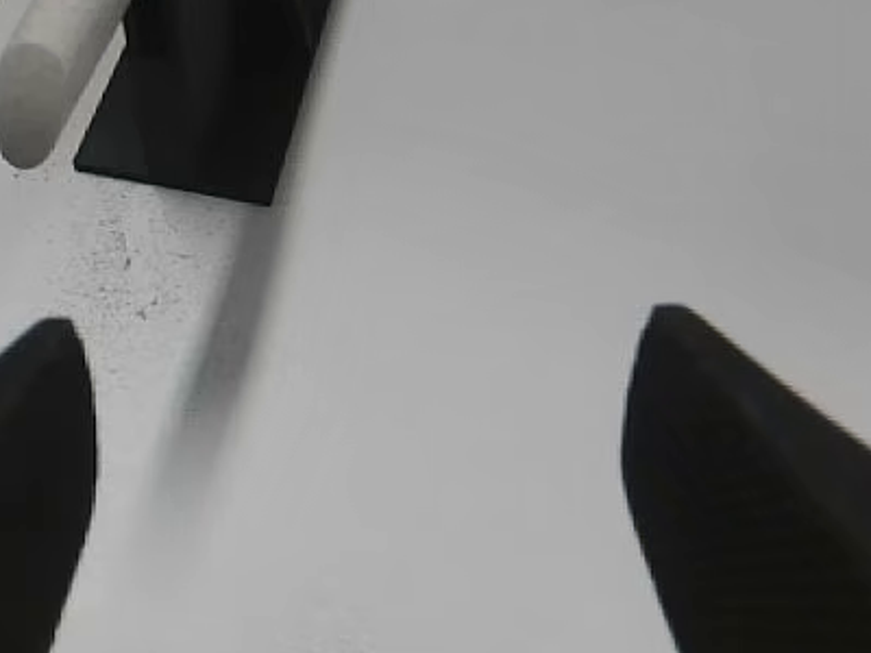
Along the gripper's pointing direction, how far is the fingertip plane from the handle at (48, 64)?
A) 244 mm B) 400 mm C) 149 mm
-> C)
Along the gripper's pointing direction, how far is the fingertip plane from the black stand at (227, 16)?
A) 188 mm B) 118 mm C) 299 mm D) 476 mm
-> C)
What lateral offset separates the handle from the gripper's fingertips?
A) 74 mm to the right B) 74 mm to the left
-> B)
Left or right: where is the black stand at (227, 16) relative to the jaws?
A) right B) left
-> B)
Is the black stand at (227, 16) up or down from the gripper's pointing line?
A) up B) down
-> B)
